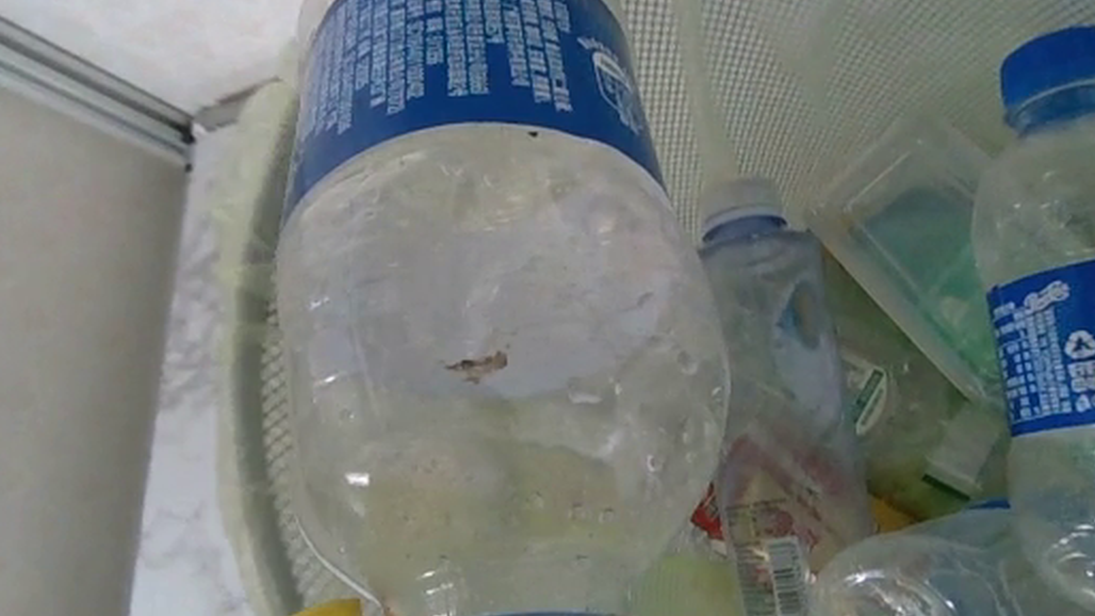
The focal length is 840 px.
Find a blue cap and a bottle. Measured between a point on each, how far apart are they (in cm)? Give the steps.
Blue cap: pixel (1074, 56), depth ~ 23.3 cm
Bottle: pixel (1083, 222), depth ~ 21.8 cm
Gap in the image plane ~ 4.9 cm
Depth gap = 23.3 - 21.8 = 1.5 cm
Straight-line distance = sqrt(gap in the image plane**2 + depth gap**2) = sqrt(4.9**2 + 1.5**2) = 5.1 cm
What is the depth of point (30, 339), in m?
0.698
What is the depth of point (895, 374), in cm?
34.1
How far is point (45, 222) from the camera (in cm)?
72.0
